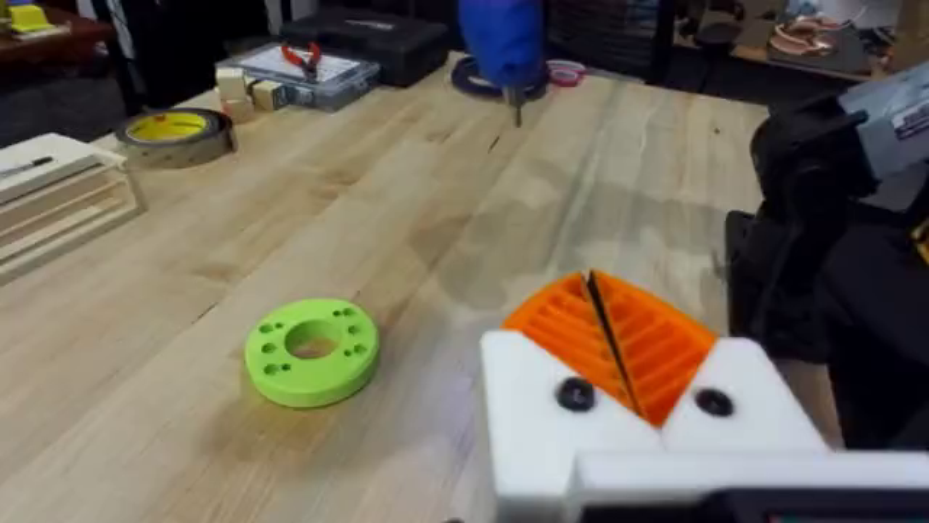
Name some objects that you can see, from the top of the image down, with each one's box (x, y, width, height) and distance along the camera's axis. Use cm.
- black plastic case: [280, 7, 169, 80]; 77.4 cm
- red pliers: [280, 42, 41, 39]; 72.8 cm
- clear plastic organizer box: [218, 44, 161, 68]; 71.9 cm
- wooden block: [216, 67, 31, 35]; 64.1 cm
- tape roll: [549, 68, 33, 19]; 86.9 cm
- wooden block: [253, 80, 34, 32]; 69.5 cm
- wooden block: [222, 97, 32, 26]; 66.1 cm
- tape roll: [115, 108, 122, 61]; 60.3 cm
- wooden block: [0, 166, 145, 119]; 44.7 cm
- green plastic ring: [245, 299, 134, 109]; 37.2 cm

